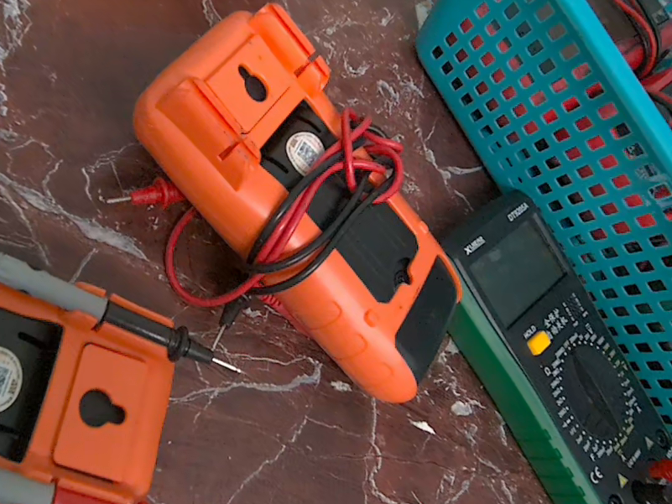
Please tell me the depth of pixel (247,184) as seen from the camera.
=> 8.8 inches
How far is pixel (654,372) from me, looking through this camera?
=> 14.3 inches
I want to know how far pixel (310,222) is from the camera.
=> 9.3 inches
Camera-to-pixel (25,435) range?
=> 6.5 inches
What's the z-distance of pixel (638,123) from the camera?
=> 11.3 inches
how far away is pixel (85,116) from the camera in this shot
=> 9.6 inches
Estimate how far from the lens pixel (205,449) is.
=> 9.3 inches
